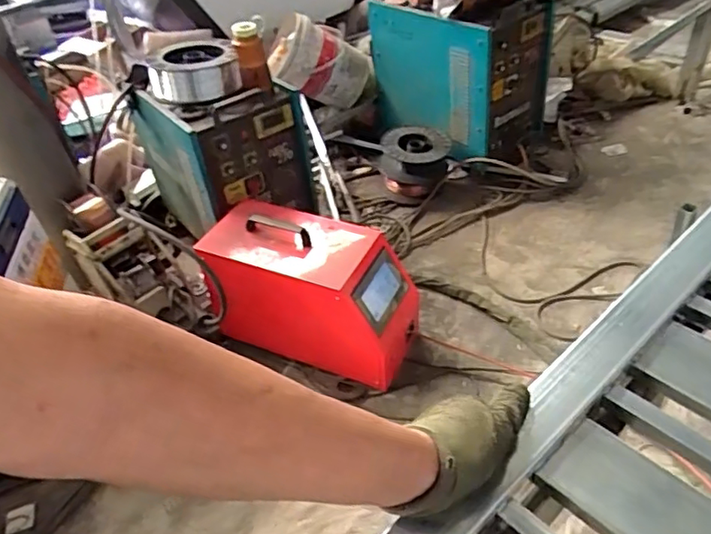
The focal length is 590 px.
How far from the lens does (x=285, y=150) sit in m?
1.839

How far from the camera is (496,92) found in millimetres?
2069

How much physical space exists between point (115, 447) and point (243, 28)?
60.64 inches

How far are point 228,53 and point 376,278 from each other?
30.89 inches

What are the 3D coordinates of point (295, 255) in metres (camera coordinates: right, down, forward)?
(-0.164, -0.032, 1.611)

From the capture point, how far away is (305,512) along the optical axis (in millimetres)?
1400

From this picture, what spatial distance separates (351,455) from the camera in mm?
419

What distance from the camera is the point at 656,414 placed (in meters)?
0.548

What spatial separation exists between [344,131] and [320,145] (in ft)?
0.482

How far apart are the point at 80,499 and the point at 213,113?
107.4cm

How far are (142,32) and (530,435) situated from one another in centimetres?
261.8

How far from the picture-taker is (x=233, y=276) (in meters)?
1.566

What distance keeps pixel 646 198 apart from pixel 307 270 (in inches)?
55.56

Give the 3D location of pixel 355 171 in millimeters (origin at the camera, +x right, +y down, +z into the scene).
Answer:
(-2, -403, 2482)

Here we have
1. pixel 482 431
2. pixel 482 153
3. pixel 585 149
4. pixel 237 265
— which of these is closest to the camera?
pixel 482 431

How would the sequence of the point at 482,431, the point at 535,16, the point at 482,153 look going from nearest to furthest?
the point at 482,431 → the point at 535,16 → the point at 482,153

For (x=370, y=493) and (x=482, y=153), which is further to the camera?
(x=482, y=153)

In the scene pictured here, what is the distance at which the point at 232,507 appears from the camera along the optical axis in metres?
1.410

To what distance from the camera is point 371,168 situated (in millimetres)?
2437

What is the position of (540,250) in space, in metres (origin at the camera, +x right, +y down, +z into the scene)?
(0.654, -0.060, 2.069)

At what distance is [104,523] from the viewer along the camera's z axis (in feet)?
4.724

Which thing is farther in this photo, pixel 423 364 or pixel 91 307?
pixel 423 364
